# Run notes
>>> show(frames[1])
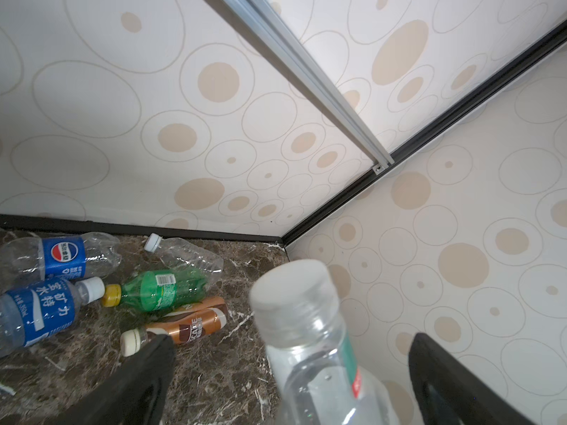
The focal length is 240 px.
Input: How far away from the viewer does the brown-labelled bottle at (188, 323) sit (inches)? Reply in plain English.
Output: Around 15.9 in.
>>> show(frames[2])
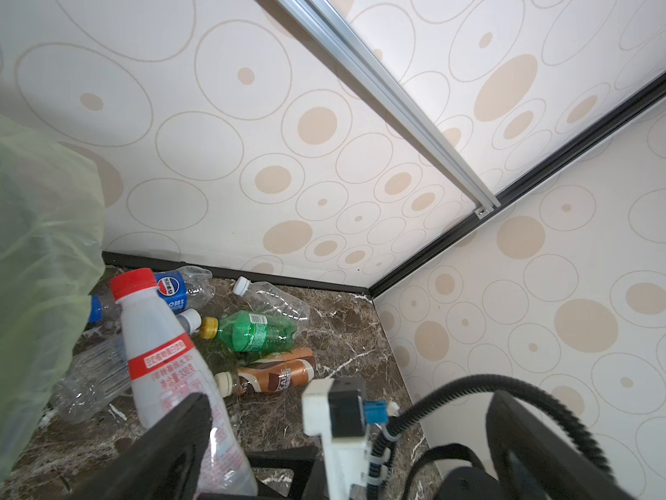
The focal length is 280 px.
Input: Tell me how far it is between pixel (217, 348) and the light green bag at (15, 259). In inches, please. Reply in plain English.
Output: Approximately 14.5 in.
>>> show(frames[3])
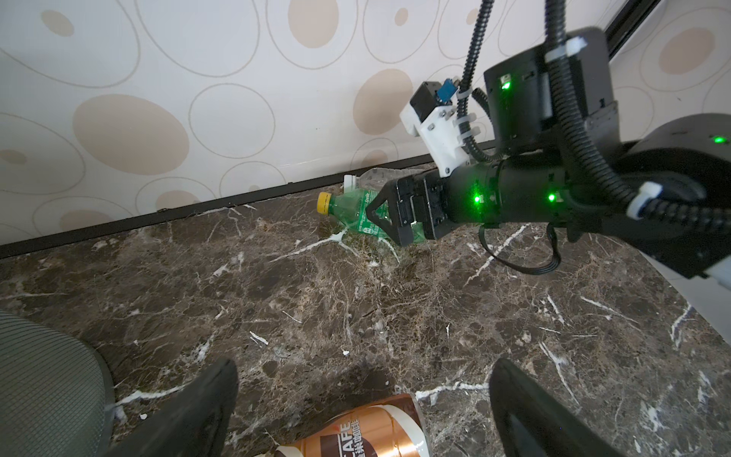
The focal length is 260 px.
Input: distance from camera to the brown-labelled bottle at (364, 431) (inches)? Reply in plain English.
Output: The brown-labelled bottle at (364, 431) sits about 8.7 in away.
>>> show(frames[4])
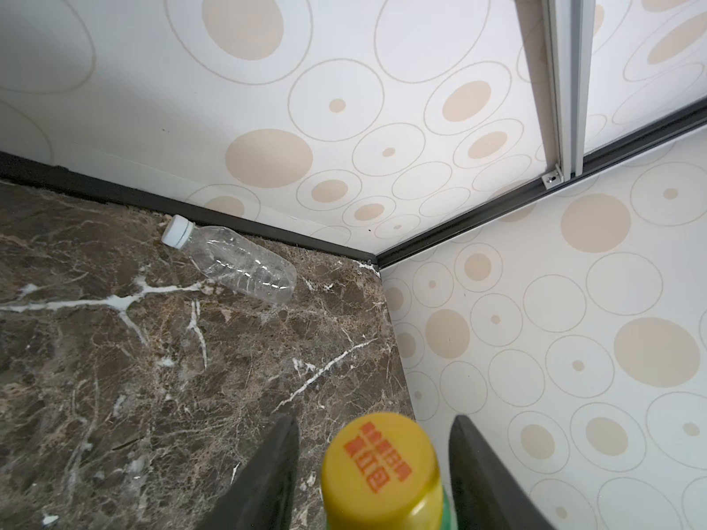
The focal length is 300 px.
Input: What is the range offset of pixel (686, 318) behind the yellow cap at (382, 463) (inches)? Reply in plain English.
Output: 14.6 in more distance.
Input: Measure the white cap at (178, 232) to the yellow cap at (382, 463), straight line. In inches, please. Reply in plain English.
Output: Looks like 13.0 in.
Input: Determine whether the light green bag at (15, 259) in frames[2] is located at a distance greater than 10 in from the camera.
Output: Nope.
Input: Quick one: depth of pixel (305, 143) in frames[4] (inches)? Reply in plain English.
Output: Close to 14.4 in.
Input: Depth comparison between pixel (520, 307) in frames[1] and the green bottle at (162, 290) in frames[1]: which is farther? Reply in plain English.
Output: Pixel (520, 307) in frames[1] is further.
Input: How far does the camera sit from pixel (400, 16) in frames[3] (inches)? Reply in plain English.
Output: It's roughly 12.5 in from the lens.
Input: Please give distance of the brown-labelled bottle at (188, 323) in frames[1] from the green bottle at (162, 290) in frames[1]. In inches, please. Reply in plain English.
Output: It's about 2.6 in.
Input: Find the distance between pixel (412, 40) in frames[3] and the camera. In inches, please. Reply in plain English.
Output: Estimated at 13.7 in.
